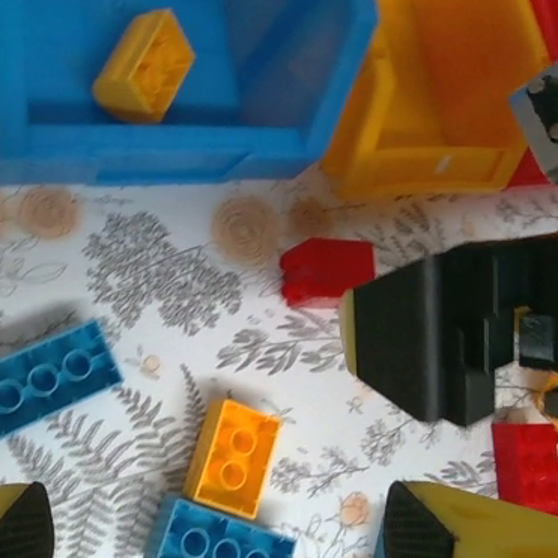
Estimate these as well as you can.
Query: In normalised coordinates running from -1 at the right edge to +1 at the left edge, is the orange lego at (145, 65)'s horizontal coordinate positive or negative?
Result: positive
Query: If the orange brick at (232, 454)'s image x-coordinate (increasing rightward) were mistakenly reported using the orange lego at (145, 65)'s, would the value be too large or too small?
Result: too small
